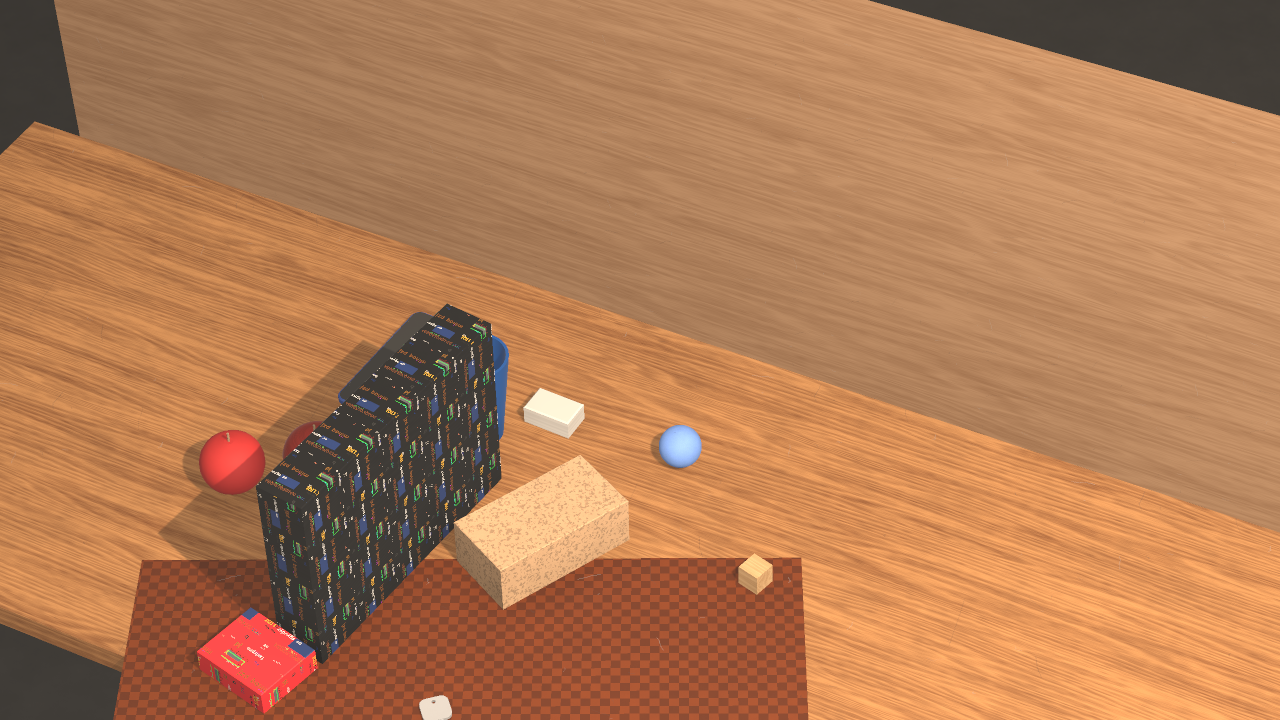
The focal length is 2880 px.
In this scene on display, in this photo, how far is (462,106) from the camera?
3.069 meters

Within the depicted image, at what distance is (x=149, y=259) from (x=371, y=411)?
577 mm

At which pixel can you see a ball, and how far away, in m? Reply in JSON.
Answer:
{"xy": [680, 446], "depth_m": 2.842}

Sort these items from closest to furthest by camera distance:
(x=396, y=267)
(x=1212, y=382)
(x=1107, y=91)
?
(x=1107, y=91), (x=1212, y=382), (x=396, y=267)

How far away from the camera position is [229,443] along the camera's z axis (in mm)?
2821

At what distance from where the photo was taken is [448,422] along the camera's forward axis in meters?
2.720

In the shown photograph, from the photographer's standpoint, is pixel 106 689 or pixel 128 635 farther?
pixel 106 689

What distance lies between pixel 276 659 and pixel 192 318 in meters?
0.515

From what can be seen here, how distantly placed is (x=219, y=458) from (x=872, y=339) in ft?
2.271

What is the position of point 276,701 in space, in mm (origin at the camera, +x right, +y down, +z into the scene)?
(-335, 315, 2657)

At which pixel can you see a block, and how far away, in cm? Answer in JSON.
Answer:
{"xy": [755, 574], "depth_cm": 273.6}

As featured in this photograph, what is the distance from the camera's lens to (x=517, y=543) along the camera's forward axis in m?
2.724

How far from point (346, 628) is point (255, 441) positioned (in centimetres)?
24.0

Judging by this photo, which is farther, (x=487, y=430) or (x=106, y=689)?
(x=106, y=689)

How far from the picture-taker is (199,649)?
2.672 metres

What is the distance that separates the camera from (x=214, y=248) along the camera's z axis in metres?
3.121

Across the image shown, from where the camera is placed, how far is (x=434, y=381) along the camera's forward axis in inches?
104.95

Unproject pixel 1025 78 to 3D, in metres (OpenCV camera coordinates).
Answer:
(0.360, -0.263, 2.693)

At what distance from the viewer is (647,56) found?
2.898 metres
